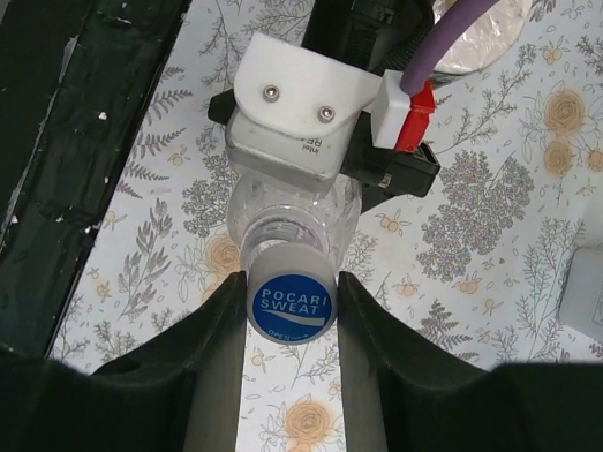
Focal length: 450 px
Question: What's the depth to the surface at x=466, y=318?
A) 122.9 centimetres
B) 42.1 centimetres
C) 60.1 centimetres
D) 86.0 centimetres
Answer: B)

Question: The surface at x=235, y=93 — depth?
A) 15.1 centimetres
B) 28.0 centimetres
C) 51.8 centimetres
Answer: A)

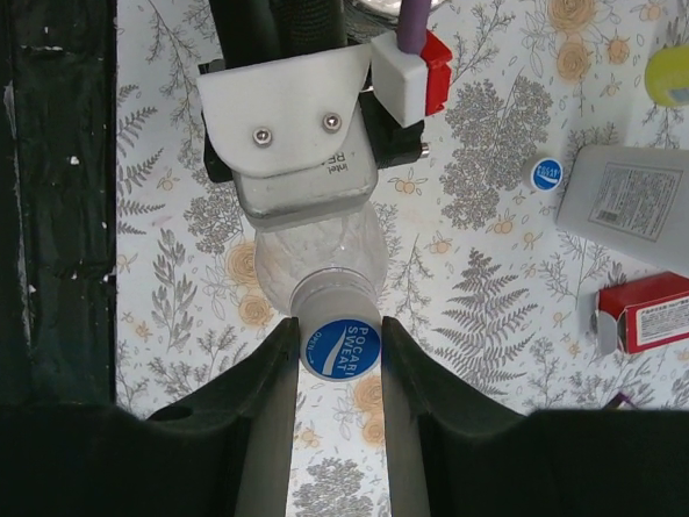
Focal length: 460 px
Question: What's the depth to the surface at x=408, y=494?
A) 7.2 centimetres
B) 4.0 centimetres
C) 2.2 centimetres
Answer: A)

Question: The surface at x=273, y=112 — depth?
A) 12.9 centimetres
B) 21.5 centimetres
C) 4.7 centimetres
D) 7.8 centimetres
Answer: A)

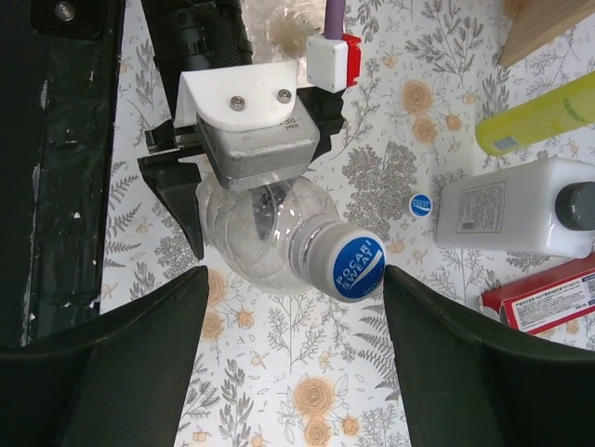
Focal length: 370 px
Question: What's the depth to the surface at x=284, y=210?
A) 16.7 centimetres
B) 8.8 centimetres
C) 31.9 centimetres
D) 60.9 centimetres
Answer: A)

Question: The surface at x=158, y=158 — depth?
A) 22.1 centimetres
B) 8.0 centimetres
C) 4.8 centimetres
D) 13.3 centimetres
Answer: A)

